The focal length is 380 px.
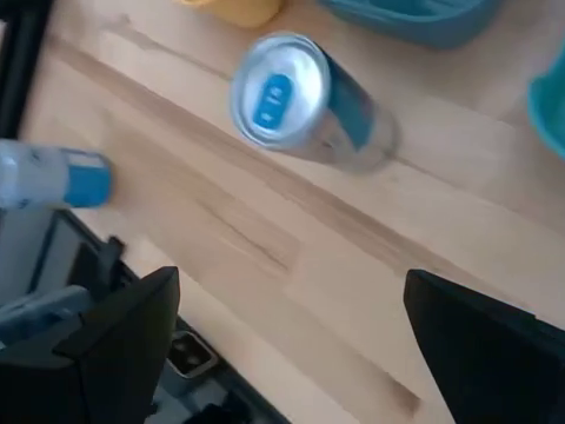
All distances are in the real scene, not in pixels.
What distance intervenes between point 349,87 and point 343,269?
0.505 feet

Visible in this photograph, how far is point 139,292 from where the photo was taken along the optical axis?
83mm

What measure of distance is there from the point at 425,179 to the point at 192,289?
0.768 ft

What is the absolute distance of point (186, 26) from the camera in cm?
37.3

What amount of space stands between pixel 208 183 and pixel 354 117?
0.197 m

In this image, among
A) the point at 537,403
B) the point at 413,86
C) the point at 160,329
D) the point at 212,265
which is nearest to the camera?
the point at 537,403

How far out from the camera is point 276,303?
0.327 metres

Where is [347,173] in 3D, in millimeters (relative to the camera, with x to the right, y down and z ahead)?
(49, -29, 296)

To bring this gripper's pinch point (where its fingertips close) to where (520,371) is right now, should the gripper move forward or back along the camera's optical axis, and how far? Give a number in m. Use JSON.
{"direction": "back", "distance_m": 0.041}

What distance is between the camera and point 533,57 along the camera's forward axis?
241 mm

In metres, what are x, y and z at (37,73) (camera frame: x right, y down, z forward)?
(-0.339, -0.191, 0.504)

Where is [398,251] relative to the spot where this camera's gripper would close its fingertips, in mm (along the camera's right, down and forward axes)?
(79, 9, 170)

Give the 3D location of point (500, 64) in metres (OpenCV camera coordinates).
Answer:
(0.137, -0.093, 0.249)

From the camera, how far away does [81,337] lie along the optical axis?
0.062 m

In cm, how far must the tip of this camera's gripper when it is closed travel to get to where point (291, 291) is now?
21.6

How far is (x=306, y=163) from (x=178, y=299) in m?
0.224

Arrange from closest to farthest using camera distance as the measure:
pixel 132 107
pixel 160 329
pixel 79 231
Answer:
pixel 160 329
pixel 132 107
pixel 79 231

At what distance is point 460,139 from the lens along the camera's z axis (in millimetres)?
260

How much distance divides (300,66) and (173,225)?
0.845 feet

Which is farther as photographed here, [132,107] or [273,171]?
[132,107]

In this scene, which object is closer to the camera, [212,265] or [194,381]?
[194,381]

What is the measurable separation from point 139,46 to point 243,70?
0.286m

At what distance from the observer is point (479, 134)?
255 mm

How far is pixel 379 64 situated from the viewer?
28.5 centimetres

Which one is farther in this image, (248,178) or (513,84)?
(248,178)

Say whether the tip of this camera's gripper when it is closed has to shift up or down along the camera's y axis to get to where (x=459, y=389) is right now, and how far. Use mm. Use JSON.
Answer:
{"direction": "down", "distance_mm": 19}

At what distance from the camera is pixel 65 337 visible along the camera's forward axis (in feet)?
0.203
